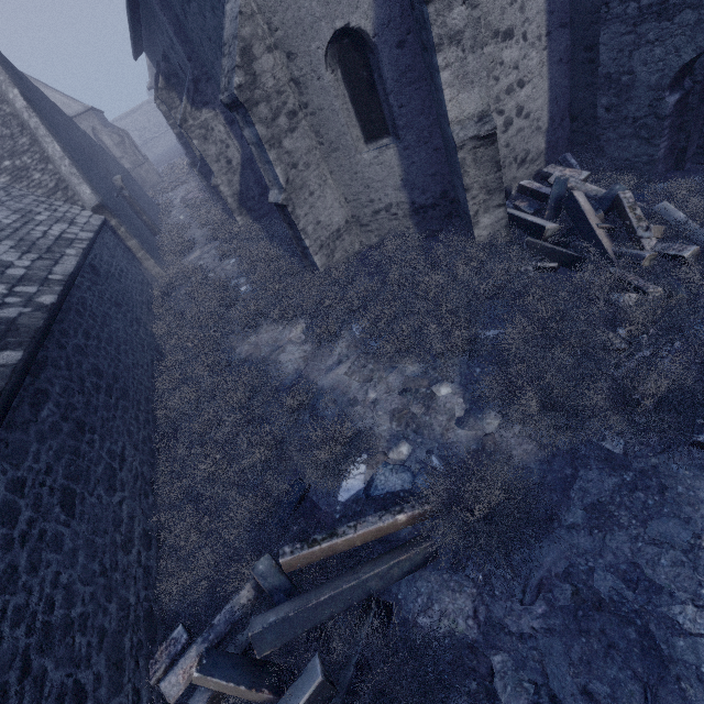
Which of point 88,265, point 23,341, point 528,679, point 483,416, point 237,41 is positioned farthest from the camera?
point 88,265

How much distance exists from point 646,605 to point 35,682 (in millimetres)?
4963

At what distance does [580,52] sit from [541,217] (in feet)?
9.78

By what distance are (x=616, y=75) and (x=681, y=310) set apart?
4.33 metres

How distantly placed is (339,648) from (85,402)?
4.99 metres

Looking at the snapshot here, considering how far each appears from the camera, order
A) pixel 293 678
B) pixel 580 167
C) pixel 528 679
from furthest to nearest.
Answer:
1. pixel 580 167
2. pixel 293 678
3. pixel 528 679

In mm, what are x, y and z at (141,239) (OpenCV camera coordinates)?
(-8406, -4499, 14047)

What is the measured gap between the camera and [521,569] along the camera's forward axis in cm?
331

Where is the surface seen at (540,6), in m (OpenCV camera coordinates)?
(3.13, -5.74, 5.84)

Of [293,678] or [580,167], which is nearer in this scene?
[293,678]

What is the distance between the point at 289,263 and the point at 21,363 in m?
6.67

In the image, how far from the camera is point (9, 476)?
3.65 metres

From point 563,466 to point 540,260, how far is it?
143 inches

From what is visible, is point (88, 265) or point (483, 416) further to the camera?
point (88, 265)

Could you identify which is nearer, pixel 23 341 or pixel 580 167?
pixel 23 341

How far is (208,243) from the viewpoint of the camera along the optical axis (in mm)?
14586

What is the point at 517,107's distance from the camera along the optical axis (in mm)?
6566

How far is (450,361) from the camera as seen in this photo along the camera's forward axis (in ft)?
17.5

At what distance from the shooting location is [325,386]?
613 centimetres

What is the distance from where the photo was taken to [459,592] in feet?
11.1

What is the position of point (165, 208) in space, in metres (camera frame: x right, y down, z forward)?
(-12.54, -9.65, 23.67)

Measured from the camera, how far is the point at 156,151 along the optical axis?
257ft

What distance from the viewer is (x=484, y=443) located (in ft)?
13.9
